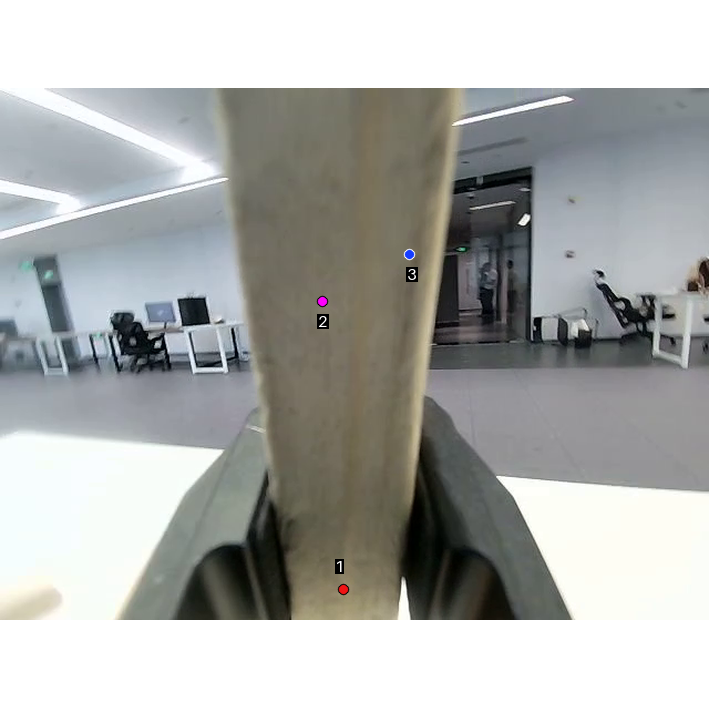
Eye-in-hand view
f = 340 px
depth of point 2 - 5 cm
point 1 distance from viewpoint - 6 cm
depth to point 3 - 5 cm
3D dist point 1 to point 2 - 5 cm
